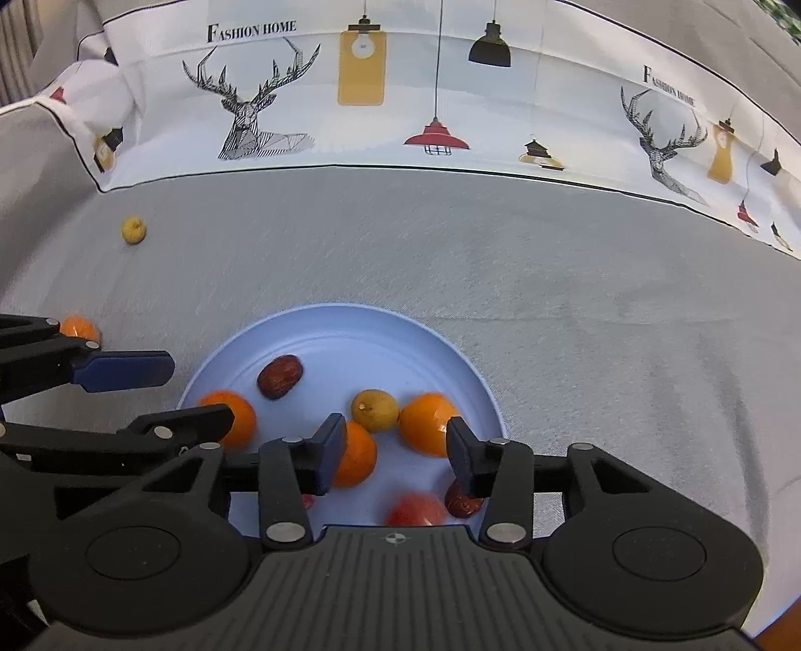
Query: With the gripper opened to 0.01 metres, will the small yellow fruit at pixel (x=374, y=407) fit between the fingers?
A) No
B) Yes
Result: A)
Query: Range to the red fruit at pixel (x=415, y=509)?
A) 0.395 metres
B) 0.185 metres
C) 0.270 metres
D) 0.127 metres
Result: B)
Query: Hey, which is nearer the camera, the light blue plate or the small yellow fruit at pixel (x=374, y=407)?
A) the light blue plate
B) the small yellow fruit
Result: B)
